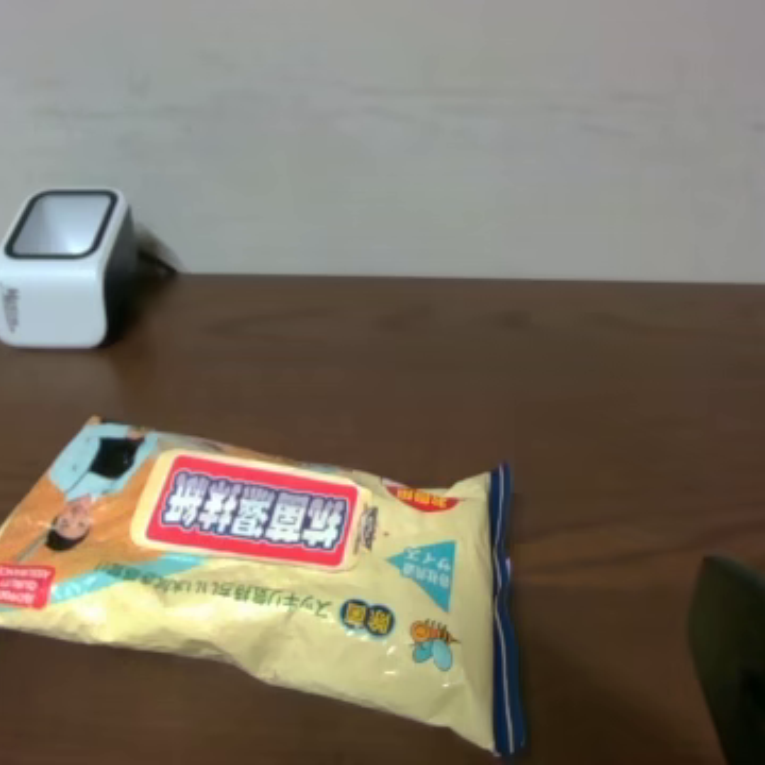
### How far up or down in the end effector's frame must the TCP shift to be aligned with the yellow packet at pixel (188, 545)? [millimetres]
Shift 101 mm down.

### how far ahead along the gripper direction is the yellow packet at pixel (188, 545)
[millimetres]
It's 148 mm.

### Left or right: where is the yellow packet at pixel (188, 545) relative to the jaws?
left

